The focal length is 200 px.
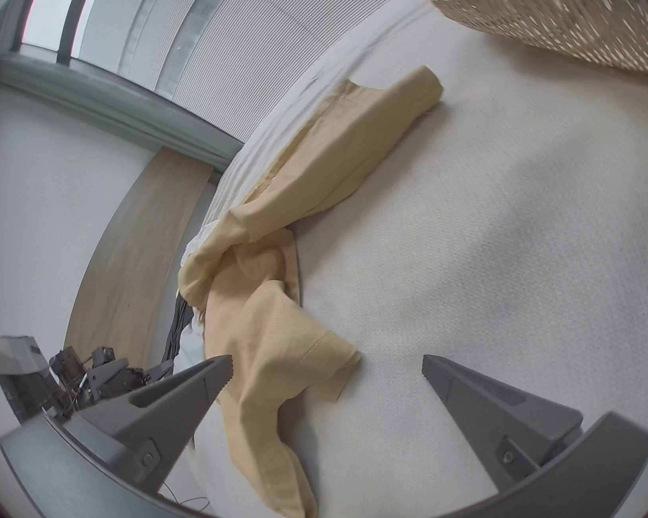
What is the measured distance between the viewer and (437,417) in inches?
2.78

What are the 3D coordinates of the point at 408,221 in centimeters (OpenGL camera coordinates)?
(5.1, 2.2, -11.8)

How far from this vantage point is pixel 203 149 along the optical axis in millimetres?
1074

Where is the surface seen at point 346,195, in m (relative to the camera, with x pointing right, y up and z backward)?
(0.019, 0.053, -0.165)

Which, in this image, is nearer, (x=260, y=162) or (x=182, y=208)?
(x=260, y=162)

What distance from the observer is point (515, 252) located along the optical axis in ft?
0.221

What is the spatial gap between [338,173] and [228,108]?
4.365 ft

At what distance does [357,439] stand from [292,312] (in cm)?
8.5

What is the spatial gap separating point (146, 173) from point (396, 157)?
1392 millimetres

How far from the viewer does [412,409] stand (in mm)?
81

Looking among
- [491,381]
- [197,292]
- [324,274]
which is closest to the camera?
[491,381]

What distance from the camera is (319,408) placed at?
0.122 meters

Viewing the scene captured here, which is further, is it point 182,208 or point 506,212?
point 182,208

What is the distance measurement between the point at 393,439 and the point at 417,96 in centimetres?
20.4

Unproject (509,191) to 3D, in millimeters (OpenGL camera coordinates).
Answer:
(88, 32, -74)

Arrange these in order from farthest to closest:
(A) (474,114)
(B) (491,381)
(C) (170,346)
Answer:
(C) (170,346) > (A) (474,114) > (B) (491,381)

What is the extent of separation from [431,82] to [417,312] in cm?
14.7

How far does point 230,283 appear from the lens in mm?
216

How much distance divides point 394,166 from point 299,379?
15.8cm

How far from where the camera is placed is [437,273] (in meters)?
0.095

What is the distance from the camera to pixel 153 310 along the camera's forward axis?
2.432 feet

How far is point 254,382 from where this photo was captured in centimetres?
11.3
